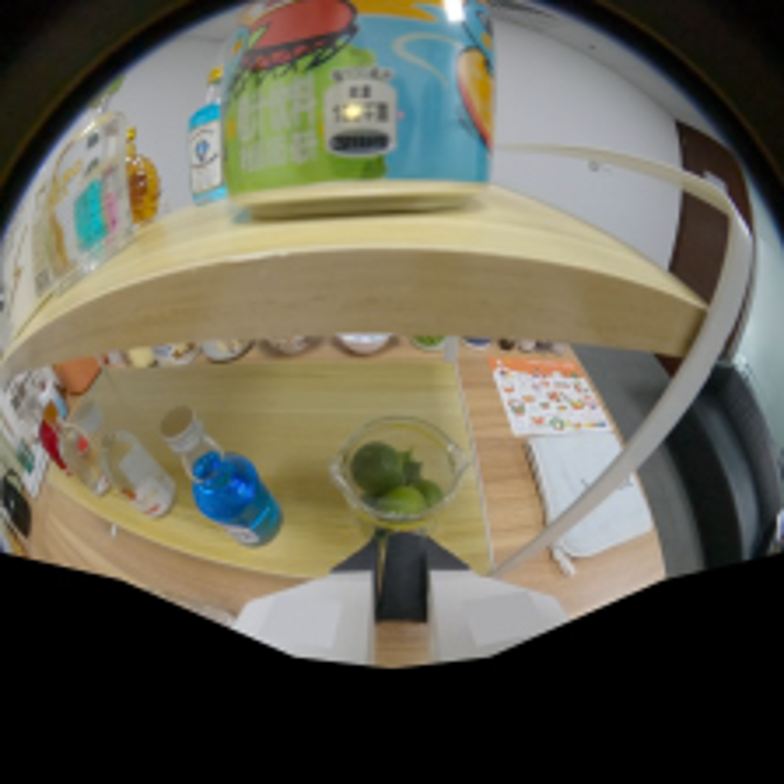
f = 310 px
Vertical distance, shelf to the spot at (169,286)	167 mm
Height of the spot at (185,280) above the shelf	167 mm
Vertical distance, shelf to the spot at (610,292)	167 mm
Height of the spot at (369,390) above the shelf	0 mm
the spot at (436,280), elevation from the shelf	165 mm
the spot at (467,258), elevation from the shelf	168 mm
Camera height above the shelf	178 mm
